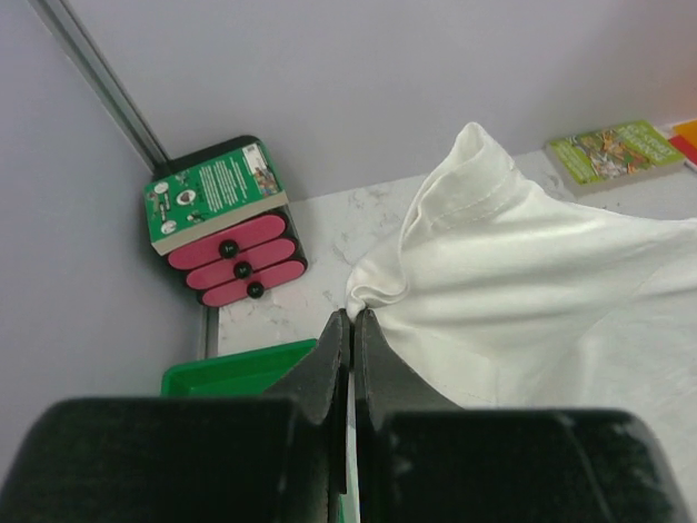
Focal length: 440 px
(1) Can you tell if point (479, 351) is more than 0.2 metres away from the camera? Write 1 for yes and 0 for no.
Solution: 0
(2) Can you tell if point (367, 268) is more than 0.2 metres away from the camera? Write 1 for yes and 0 for no.
Solution: 0
(3) Can you tell if point (23, 16) is more than 1.2 metres away from the camera? Write 1 for yes and 0 for no.
Solution: 0
(4) Can you tell if point (425, 267) is more than 0.3 metres away from the camera? Write 1 for yes and 0 for no.
Solution: 0
